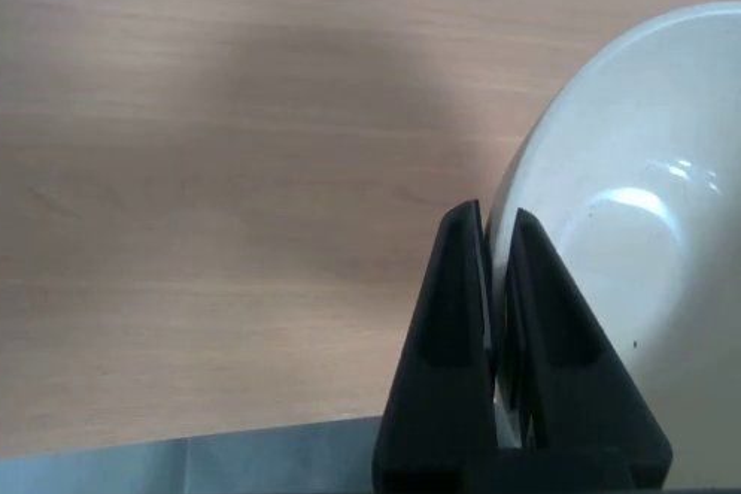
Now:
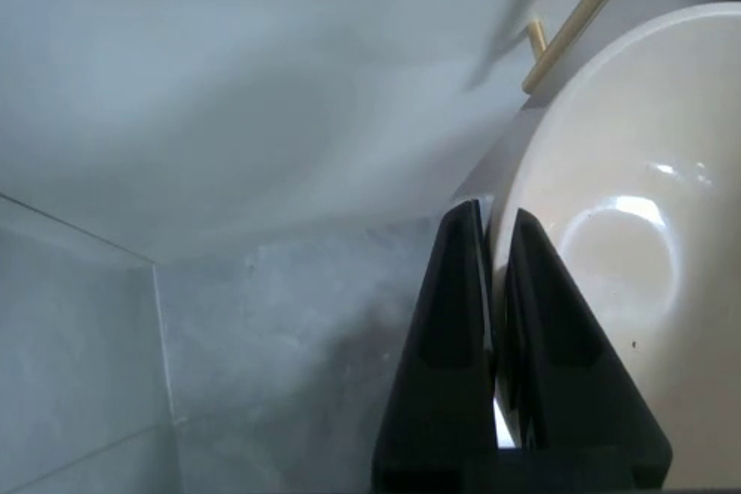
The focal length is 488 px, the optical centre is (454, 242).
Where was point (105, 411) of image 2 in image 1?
out of view
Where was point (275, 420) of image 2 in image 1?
out of view
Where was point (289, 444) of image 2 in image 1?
out of view
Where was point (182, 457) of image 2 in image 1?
out of view
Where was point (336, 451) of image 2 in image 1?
out of view
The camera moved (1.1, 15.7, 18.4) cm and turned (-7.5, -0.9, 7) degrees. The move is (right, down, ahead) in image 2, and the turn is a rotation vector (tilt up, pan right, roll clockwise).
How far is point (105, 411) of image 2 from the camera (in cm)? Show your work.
Match in image 1: out of view, so can't triangulate
Estimated depth ≈ 57.0 cm
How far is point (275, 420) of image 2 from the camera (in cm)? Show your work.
Match in image 1: out of view, so can't triangulate
Estimated depth ≈ 77.5 cm
